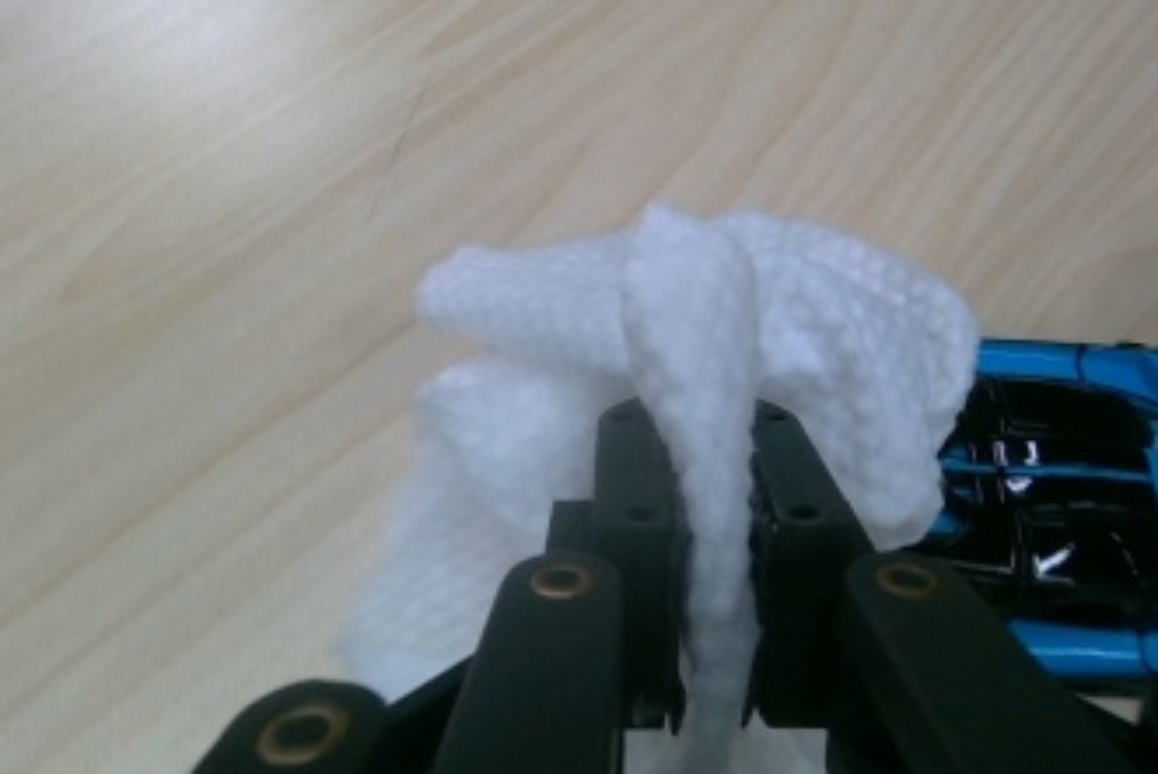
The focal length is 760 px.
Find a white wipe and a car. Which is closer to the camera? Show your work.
White wipe: pixel (697, 316), depth ~ 9.5 cm
Car: pixel (1145, 527), depth ~ 12.9 cm
Compare the depths: 9.5 < 12.9
Closer: white wipe
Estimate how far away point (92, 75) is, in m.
0.178
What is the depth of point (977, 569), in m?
0.113
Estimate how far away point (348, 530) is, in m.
0.144
